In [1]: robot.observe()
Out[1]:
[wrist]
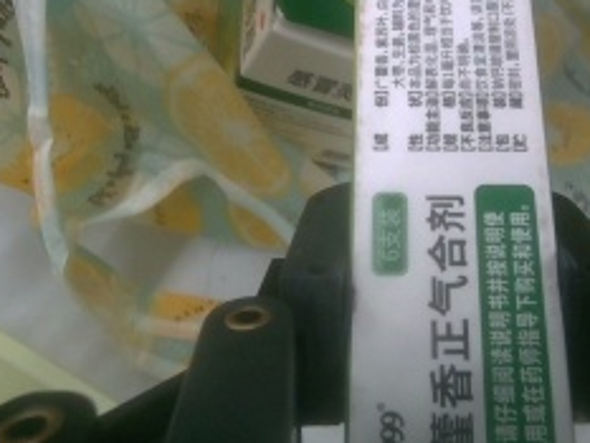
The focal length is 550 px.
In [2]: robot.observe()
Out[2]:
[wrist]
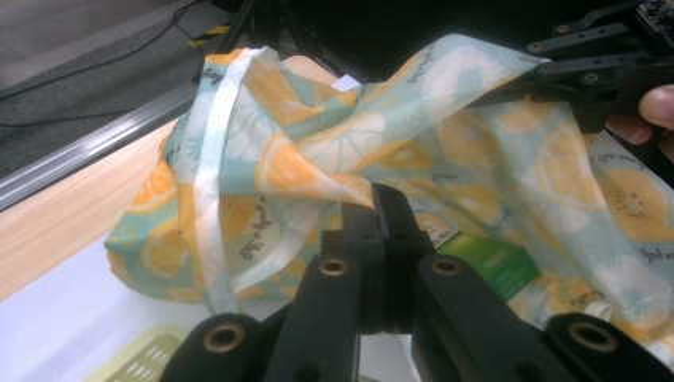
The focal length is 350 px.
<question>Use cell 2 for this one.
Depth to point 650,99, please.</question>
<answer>6.8 in.</answer>
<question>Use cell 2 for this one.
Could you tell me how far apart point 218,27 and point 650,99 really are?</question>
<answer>68.2 in.</answer>
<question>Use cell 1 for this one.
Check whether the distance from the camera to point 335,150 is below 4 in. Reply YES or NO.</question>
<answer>NO.</answer>
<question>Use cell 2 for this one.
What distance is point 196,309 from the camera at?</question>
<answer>13.4 in.</answer>
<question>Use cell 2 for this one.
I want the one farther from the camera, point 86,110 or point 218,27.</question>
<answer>Point 218,27.</answer>
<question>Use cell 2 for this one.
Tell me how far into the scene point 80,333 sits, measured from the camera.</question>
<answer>12.1 in.</answer>
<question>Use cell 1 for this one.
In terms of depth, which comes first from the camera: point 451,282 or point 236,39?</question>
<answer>Point 451,282.</answer>
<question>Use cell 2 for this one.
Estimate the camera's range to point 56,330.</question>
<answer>12.0 in.</answer>
